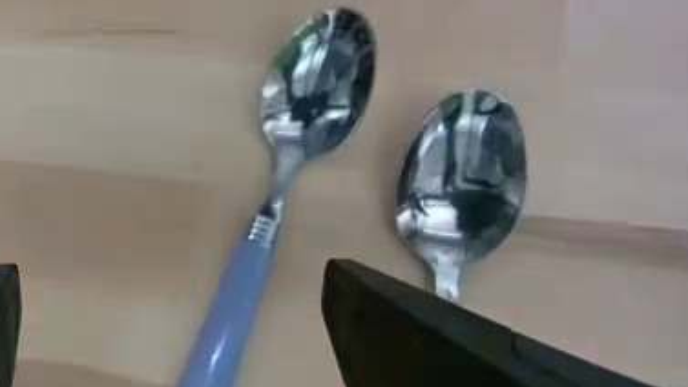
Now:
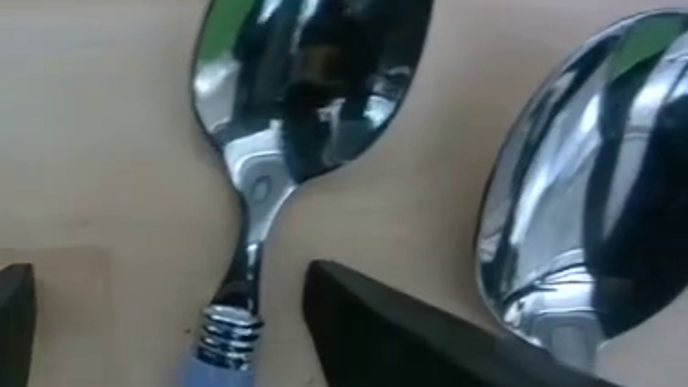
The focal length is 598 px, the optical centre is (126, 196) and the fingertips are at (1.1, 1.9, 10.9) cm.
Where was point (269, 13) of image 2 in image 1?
[297, 73]
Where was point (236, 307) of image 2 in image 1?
[267, 216]
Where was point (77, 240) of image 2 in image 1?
[192, 176]
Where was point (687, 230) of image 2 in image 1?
[499, 189]
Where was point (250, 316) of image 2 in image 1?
[274, 221]
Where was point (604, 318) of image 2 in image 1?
[465, 243]
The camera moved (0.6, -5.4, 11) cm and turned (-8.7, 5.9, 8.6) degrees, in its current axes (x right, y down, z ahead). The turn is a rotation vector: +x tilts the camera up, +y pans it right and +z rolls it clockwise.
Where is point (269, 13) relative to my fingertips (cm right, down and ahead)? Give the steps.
Same point in image 1: (297, 73)
Lens distortion: small
Without the rotation = (297, 73) rotated by (8.7, -5.9, -8.6) degrees = (211, -42)
Shift in x = 211 - 269 = -58 px
Pixels from centre = 211 - 126 = 85 px
Depth = (focal length * move right - pixels from centre * move ahead) / shift = (598 * 0.6 - 85 * 11) / (-58) = (358.8 - 935) / (-58) = -576.2 / (-58) = 9.9 cm
Right of the camera = (x - centre x) * depth / focal length = (269 - 126) * 9.9 / 598 = 2.4 cm
Down from the camera = (y - centre y) * depth / focal length = (13 - 196) * 9.9 / 598 = -3.0 cm
From the fingertips = (right, down, depth) - fingertips = (2.4, -3.0, 9.9) - (1.1, 1.9, 10.9) = (1.3, -4.9, -1.0) cm
If I closed now, would that point be between the fingertips? no
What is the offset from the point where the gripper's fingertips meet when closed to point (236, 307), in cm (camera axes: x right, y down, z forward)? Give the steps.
Same point in image 1: (267, 216)
Lens distortion: small
Without the rotation = (267, 216) rotated by (8.7, -5.9, -8.6) degrees = (199, 109)
Shift in y = 109 - 307 = -198 px
Pixels from centre = 109 - 196 = -87 px
Depth = (focal length * move down - pixels from centre * move ahead) / shift = (598 * (-5.4) - (-87) * 11) / (-198) = (-3229.2 - (-957)) / (-198) = -2272.2 / (-198) = 11.5 cm
Right of the camera = (x - centre x) * depth / focal length = (236 - 126) * 11.5 / 598 = 2.1 cm
Down from the camera = (y - centre y) * depth / focal length = (307 - 196) * 11.5 / 598 = 2.1 cm
From the fingertips = (right, down, depth) - fingertips = (2.1, 2.1, 11.5) - (1.1, 1.9, 10.9) = (1.0, 0.2, 0.6) cm
If I closed now, would that point be between the fingertips? yes
